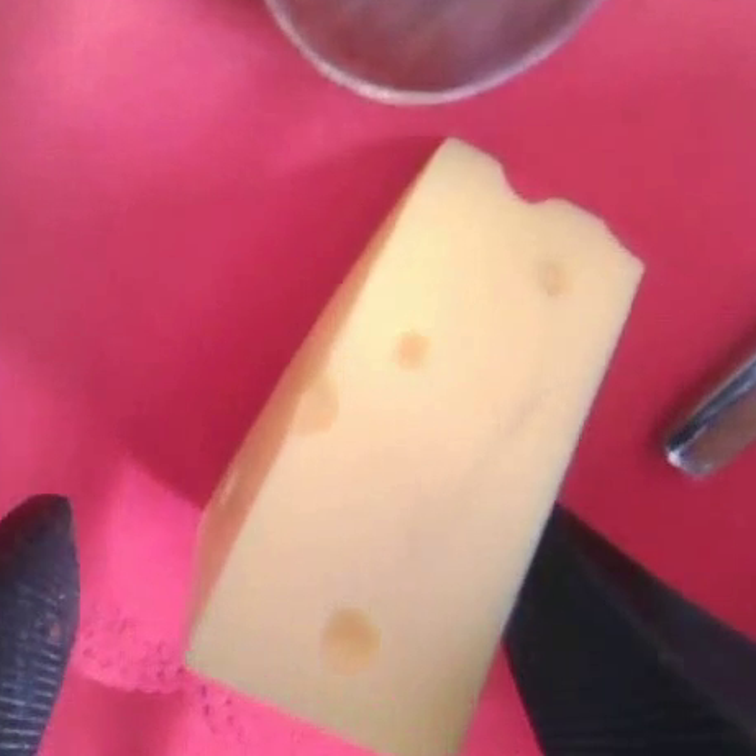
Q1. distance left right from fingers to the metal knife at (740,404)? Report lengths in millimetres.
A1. 63 millimetres to the right.

